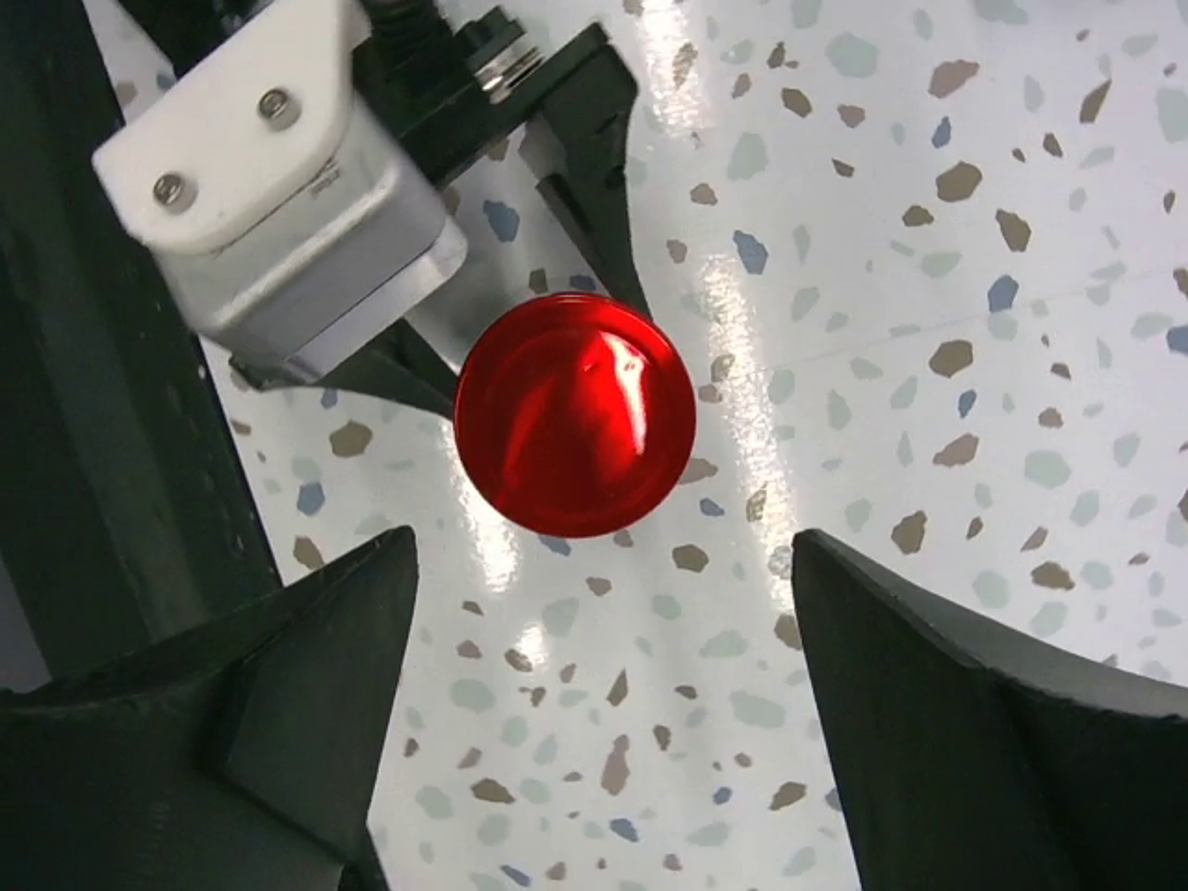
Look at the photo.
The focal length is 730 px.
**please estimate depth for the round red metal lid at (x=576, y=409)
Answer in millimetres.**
185 mm

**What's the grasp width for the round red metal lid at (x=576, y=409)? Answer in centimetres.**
6.1 cm

